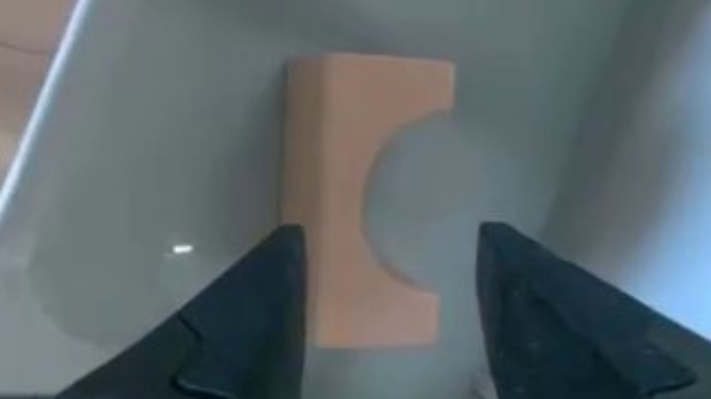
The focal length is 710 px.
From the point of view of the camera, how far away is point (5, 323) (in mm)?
161

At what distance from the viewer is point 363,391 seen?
7.67 inches

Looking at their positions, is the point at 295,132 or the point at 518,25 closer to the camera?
the point at 295,132

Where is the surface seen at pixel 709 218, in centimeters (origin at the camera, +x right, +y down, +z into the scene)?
(7.9, 0.4, 16.1)

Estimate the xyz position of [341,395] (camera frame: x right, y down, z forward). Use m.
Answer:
(-0.004, 0.051, 0.193)

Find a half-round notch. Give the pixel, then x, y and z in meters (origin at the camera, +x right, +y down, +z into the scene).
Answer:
(352, 183), at (-0.001, -0.004, 0.154)

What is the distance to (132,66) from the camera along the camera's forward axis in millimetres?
160

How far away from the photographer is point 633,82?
192 millimetres

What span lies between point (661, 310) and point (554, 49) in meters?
0.072

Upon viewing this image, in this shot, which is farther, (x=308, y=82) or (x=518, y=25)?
(x=518, y=25)

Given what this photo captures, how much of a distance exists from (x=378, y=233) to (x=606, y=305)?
0.112m

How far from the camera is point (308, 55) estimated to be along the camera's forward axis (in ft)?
0.525

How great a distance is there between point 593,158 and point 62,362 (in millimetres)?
144

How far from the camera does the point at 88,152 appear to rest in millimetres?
160

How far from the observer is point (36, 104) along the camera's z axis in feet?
0.507

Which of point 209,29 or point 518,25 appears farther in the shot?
point 518,25

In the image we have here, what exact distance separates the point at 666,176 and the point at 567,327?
0.375 ft

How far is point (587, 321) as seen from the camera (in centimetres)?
7.5
